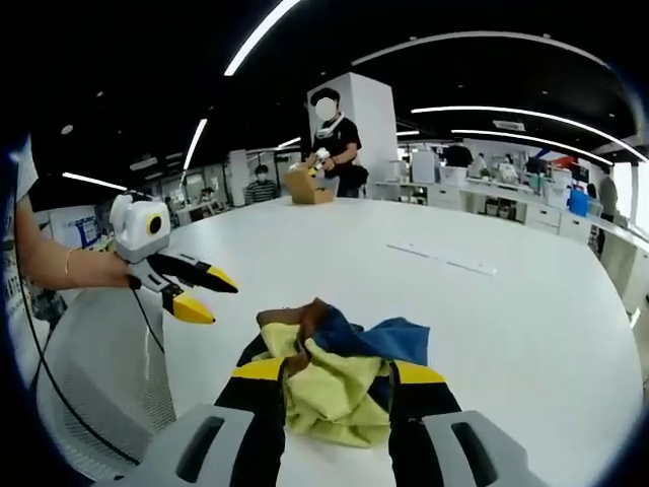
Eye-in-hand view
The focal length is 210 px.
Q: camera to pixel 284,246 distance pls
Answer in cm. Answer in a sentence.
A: From where the picture was taken, pixel 284,246 is about 66.6 cm away.
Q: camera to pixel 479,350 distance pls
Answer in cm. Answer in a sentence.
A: From where the picture was taken, pixel 479,350 is about 22.0 cm away.
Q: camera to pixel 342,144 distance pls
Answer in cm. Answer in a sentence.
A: From where the picture was taken, pixel 342,144 is about 148.4 cm away.
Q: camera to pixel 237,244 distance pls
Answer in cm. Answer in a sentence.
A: From where the picture was taken, pixel 237,244 is about 74.9 cm away.
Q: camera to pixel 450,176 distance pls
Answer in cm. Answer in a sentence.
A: From where the picture was taken, pixel 450,176 is about 207.3 cm away.
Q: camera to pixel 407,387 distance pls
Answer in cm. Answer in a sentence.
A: From where the picture was taken, pixel 407,387 is about 7.5 cm away.
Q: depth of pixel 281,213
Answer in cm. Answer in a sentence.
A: Pixel 281,213 is at a depth of 118.7 cm.
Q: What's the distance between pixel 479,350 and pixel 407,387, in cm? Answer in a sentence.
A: The Euclidean distance from pixel 479,350 to pixel 407,387 measures 22.7 cm.
